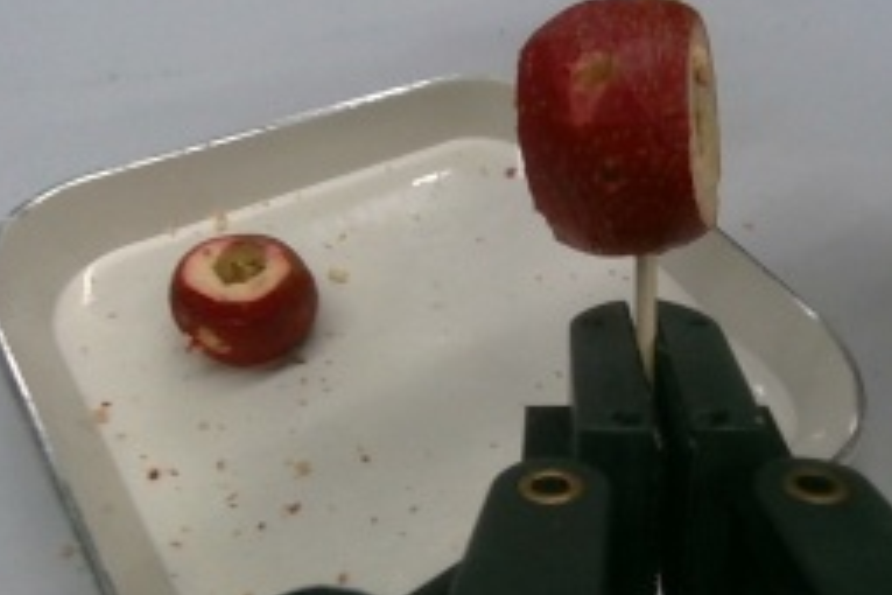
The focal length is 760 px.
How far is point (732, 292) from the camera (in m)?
0.192
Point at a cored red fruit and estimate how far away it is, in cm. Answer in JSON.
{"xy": [243, 292], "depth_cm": 15.4}
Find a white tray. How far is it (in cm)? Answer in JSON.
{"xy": [257, 484], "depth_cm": 14.7}
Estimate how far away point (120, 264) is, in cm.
17.7
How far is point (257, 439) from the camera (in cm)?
15.3
